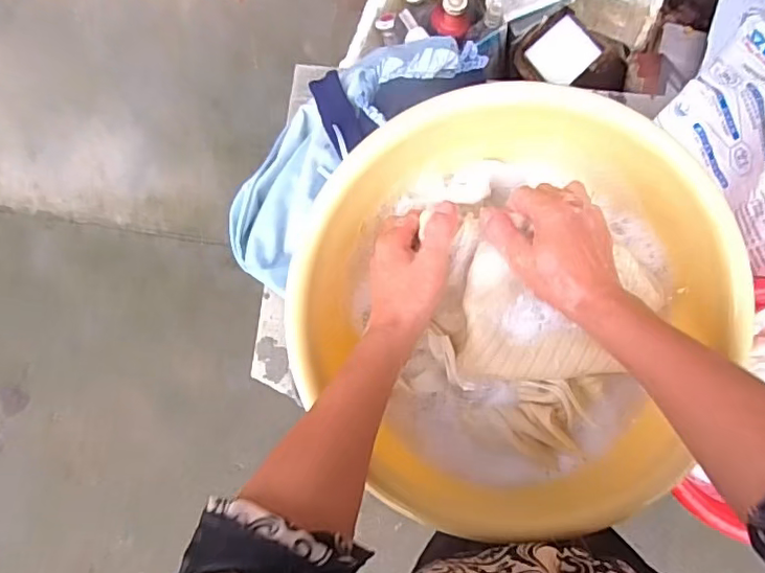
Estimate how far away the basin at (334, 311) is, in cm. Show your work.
Edge pixels: (283, 305), (755, 305)
True size ≈ 42.9 cm
Apparent size = 755 − 283 = 472 px
Focal length ≈ 580 px
Distance from the camera = focal length × true size ÷ apparent size = 580 × 42.9 ÷ 472 = 52.7 cm
